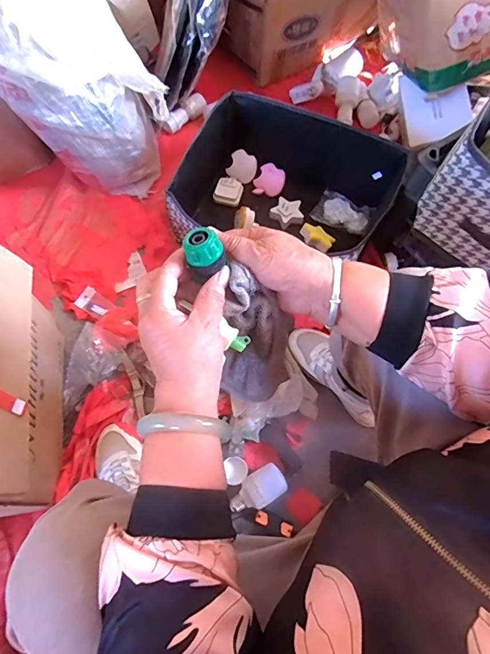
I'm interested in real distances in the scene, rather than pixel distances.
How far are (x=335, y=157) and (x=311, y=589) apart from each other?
883 mm

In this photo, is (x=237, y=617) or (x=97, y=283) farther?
(x=97, y=283)

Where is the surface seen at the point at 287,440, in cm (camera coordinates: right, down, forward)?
(8.4, 22.2, 80.0)

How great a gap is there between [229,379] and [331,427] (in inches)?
17.27

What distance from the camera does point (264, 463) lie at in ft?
2.547

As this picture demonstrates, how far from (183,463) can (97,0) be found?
34.43 inches

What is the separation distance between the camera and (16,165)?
99.4 cm

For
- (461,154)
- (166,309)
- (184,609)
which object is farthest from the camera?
(461,154)

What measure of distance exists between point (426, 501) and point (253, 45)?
46.83 inches

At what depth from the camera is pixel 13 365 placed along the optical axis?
0.576 metres

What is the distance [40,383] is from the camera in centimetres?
68.0

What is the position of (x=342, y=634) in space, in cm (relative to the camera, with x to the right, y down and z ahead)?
(5.3, 16.8, 22.3)

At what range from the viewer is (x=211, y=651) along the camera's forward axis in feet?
0.825

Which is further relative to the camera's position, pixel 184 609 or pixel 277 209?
pixel 277 209

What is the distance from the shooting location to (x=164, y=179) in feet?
3.410

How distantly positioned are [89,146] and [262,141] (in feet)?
1.269

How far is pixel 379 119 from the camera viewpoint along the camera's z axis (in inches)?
43.27

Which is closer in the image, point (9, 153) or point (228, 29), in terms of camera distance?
point (9, 153)

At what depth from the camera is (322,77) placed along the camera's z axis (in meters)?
1.099

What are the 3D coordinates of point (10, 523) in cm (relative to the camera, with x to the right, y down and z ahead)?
(-42.2, 35.3, 73.1)

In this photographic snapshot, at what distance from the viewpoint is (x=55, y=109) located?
0.725m

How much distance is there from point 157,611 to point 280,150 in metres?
0.934

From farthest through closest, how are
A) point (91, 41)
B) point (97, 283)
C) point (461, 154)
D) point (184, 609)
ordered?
point (97, 283) → point (91, 41) → point (461, 154) → point (184, 609)
